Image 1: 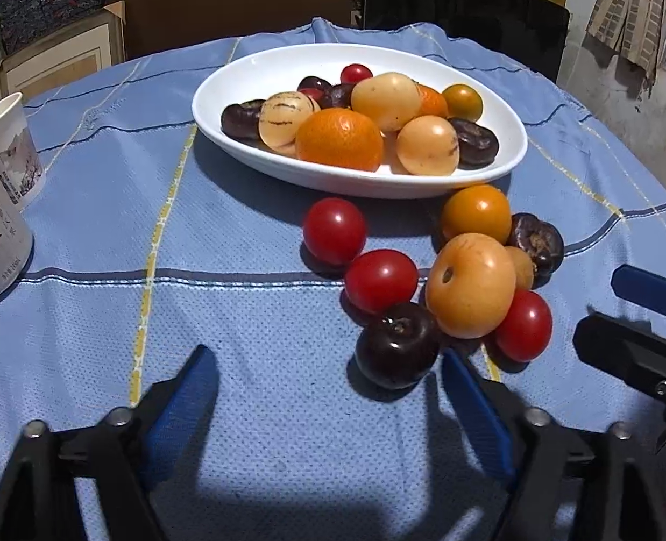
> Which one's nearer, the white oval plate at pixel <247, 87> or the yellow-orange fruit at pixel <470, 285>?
The yellow-orange fruit is closer to the camera.
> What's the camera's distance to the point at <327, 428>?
Somewhere near 0.116 m.
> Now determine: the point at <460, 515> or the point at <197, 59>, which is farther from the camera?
The point at <197, 59> is farther.
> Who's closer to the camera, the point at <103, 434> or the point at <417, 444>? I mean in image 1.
It looks like the point at <103, 434> is nearer.
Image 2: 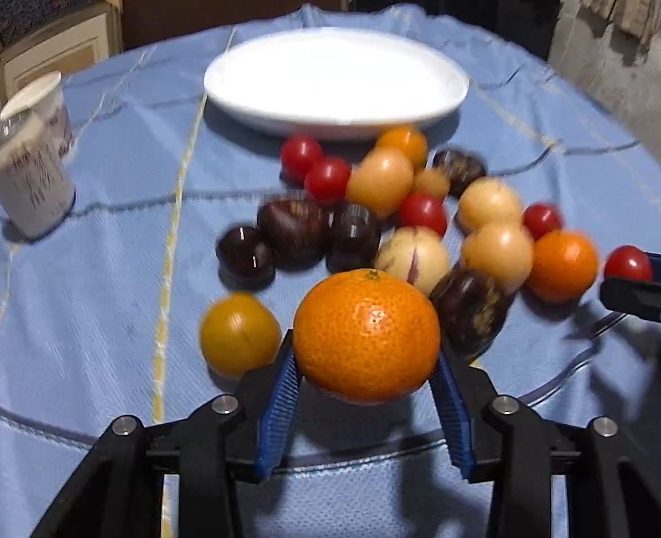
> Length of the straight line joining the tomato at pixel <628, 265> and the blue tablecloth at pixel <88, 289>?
About 0.302 m, straight-line.
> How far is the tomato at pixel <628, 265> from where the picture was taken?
0.120 m, roughly.
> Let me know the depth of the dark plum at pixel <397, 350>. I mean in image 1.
The depth is 0.108 m.
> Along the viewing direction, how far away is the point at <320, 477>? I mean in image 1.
Maybe 0.104 m.
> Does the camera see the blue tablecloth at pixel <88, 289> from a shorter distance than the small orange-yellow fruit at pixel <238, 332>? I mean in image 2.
No.
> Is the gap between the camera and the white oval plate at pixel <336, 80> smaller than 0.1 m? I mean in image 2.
No.
